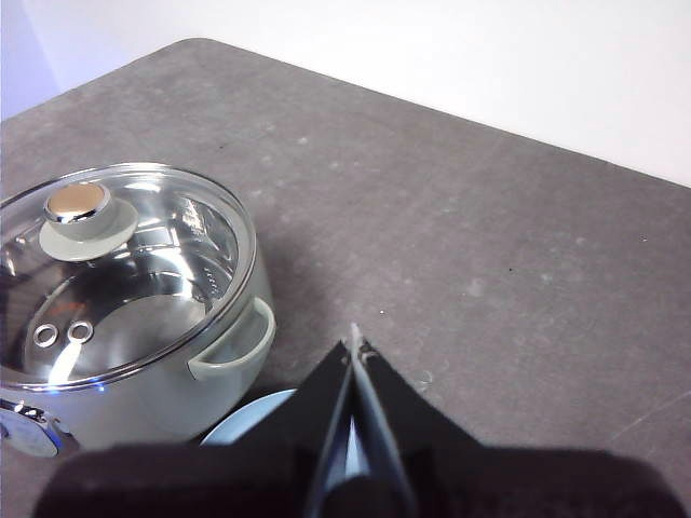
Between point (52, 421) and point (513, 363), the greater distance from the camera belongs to point (513, 363).
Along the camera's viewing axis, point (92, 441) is 352 mm out.
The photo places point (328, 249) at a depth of 598 mm.
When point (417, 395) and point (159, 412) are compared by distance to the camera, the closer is point (417, 395).
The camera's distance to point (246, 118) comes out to 812 mm.
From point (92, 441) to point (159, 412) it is 50 mm.
